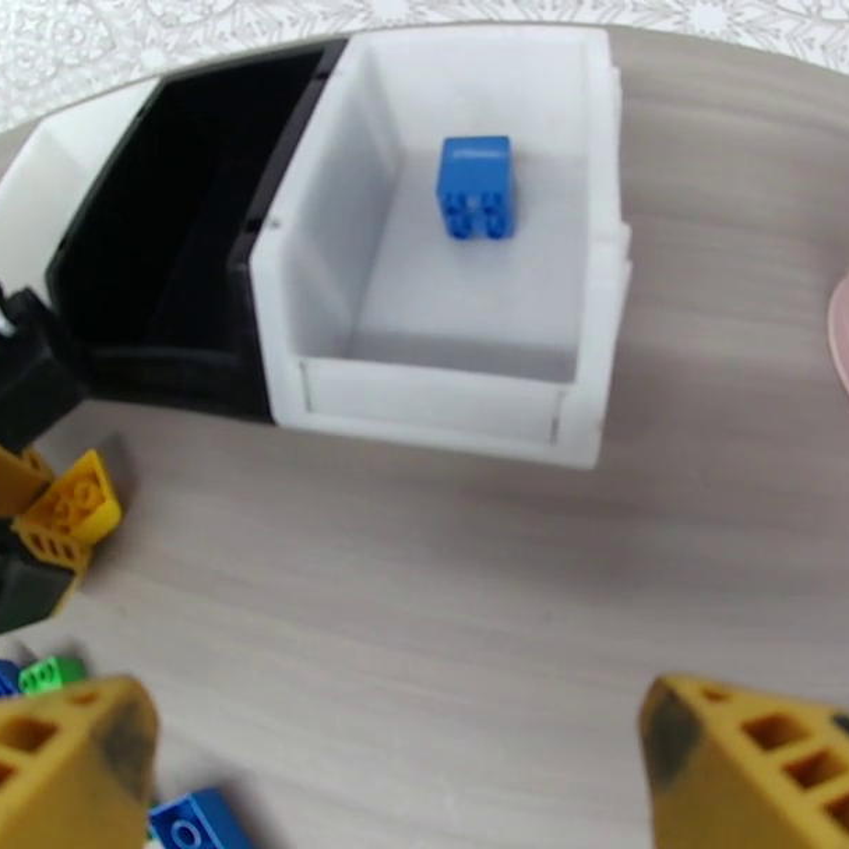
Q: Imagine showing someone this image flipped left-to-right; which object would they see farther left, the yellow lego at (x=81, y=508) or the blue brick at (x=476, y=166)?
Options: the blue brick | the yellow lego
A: the blue brick
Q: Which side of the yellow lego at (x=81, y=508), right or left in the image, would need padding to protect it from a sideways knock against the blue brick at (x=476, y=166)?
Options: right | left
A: right
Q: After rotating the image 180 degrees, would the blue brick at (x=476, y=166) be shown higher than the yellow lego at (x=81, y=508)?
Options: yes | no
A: no
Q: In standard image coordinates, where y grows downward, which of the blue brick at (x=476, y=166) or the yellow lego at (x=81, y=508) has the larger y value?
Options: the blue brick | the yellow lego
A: the yellow lego
